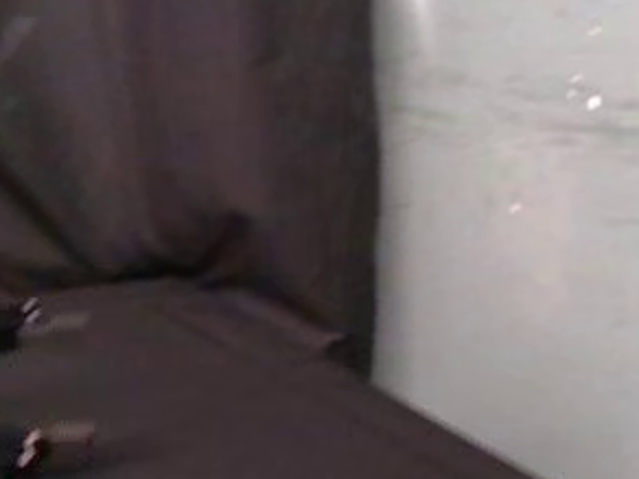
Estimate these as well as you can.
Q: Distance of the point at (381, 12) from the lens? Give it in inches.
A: I'd say 40.4 in.
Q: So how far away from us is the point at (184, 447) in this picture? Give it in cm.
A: It's 55.1 cm away.
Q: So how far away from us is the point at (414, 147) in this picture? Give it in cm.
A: Maybe 101.3 cm.
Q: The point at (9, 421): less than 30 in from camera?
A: yes
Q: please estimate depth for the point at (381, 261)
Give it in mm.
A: The depth is 1098 mm.
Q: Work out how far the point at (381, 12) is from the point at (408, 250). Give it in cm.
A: About 27.6 cm, straight-line.
